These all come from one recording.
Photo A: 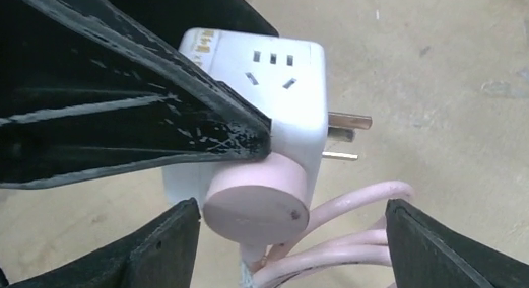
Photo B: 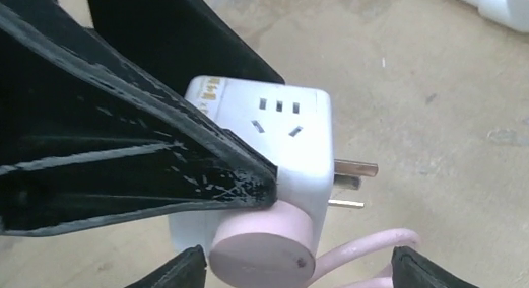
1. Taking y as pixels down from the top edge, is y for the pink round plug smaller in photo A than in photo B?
yes
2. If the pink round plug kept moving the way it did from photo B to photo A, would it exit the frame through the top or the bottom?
the top
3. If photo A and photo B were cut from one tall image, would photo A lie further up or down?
down
